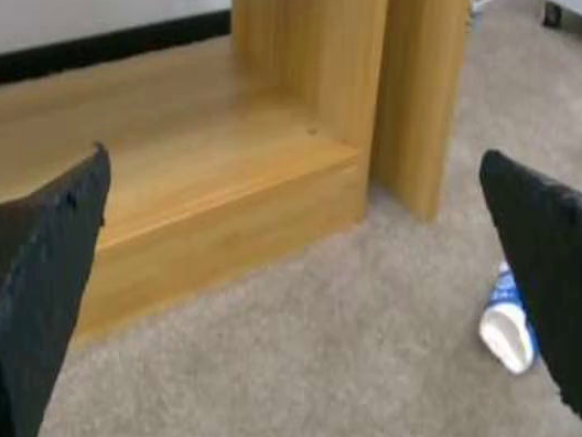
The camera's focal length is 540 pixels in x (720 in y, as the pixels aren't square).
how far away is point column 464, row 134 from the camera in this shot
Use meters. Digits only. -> 1.001
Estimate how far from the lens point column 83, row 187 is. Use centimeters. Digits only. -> 11.1
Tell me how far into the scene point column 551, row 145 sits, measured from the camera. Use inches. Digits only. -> 39.1
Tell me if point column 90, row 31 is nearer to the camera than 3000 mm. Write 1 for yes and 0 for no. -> 1
